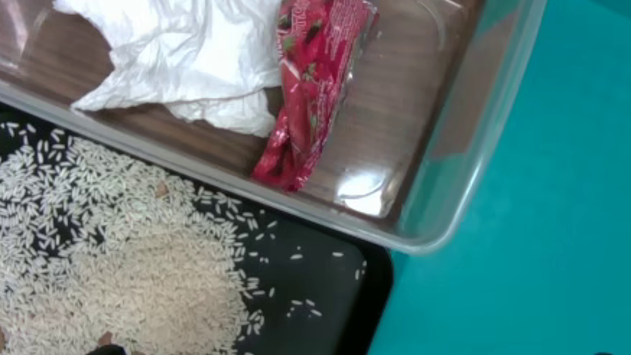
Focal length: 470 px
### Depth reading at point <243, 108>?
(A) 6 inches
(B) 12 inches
(B)

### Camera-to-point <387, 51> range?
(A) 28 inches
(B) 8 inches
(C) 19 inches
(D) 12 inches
(D)

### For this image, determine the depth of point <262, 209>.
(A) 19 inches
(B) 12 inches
(B)

